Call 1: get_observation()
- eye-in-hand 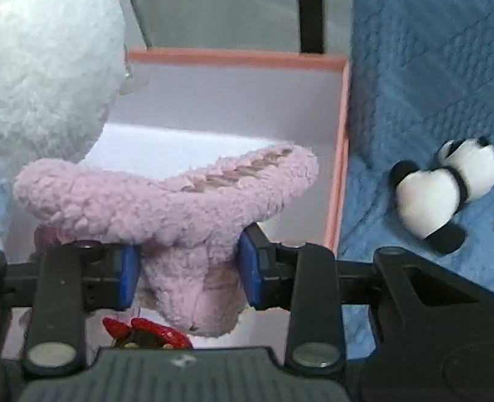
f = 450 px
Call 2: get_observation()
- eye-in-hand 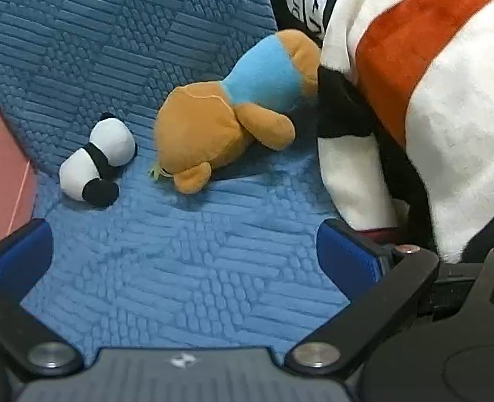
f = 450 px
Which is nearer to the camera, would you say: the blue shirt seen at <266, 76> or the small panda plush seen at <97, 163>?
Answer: the blue shirt
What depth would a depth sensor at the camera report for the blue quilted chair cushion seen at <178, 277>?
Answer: roughly 402 millimetres
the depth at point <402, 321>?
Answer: roughly 79 millimetres
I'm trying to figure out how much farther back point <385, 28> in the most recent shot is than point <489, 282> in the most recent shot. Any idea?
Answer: roughly 222 millimetres
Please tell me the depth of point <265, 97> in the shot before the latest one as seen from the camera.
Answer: roughly 387 millimetres
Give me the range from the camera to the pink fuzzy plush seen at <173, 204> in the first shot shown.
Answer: roughly 109 millimetres
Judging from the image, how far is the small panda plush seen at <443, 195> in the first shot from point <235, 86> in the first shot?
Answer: roughly 203 millimetres
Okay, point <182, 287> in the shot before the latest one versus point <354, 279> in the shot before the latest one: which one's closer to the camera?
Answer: point <354, 279> in the shot before the latest one
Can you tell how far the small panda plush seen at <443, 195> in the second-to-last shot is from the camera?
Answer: roughly 349 millimetres
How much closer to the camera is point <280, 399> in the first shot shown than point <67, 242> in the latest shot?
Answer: 402 millimetres
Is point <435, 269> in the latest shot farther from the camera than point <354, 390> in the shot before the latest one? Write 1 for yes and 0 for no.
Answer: 1
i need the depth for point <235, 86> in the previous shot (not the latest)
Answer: roughly 390 millimetres
